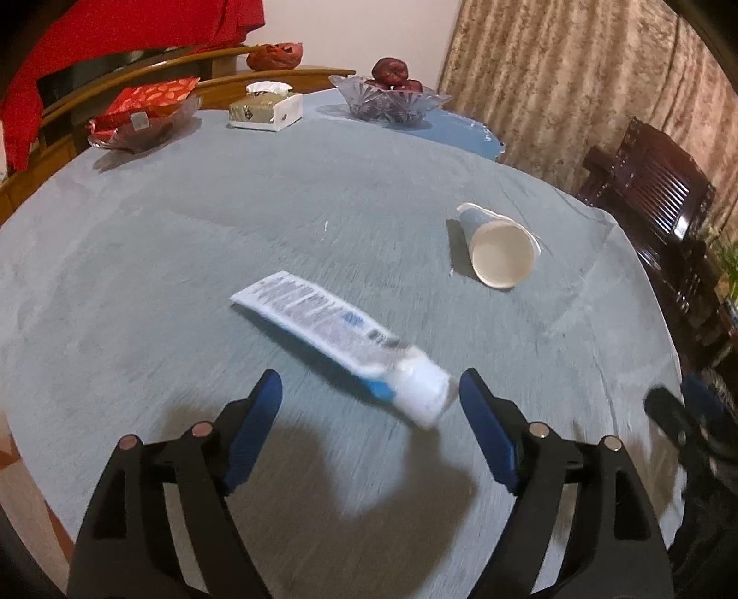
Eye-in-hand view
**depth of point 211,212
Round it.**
Looks like 0.22 m.

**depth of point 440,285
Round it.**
Looks like 0.20 m.

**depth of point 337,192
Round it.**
Looks like 0.26 m.

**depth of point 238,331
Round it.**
Looks like 0.15 m.

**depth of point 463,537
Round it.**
Looks like 0.09 m.

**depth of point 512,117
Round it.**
Looks like 1.59 m.

